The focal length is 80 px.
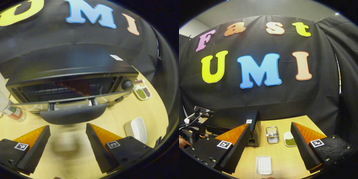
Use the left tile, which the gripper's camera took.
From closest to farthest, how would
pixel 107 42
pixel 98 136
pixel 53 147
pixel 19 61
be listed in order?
pixel 98 136 < pixel 53 147 < pixel 19 61 < pixel 107 42

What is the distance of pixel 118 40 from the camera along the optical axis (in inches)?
19.22

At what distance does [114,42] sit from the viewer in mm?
498

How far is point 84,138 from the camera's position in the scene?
7.94 inches

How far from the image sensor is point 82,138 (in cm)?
20.2

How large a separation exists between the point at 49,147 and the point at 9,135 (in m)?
0.168

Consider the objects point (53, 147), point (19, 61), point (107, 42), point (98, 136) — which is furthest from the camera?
point (107, 42)

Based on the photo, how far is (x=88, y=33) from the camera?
0.394m

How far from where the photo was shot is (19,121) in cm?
17.7

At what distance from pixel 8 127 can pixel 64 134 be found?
23.3 centimetres

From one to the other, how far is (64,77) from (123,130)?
0.279 meters

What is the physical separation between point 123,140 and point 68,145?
0.182 meters

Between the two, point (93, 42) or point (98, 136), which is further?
point (93, 42)

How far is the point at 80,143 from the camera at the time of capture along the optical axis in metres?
0.186

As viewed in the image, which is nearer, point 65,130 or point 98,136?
point 98,136

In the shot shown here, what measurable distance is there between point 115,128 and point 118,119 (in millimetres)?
39

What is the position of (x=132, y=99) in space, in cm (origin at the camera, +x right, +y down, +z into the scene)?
(22.1, 5.1, 35.4)

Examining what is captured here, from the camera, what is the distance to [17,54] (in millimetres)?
294

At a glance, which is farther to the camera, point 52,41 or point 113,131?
point 52,41

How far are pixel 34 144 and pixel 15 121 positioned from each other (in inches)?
9.92

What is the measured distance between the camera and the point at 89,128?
0.423 feet

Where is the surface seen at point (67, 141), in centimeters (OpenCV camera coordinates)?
(-5.2, 17.8, 18.4)

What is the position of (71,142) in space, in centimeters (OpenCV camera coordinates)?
(-3.9, 18.1, 18.4)
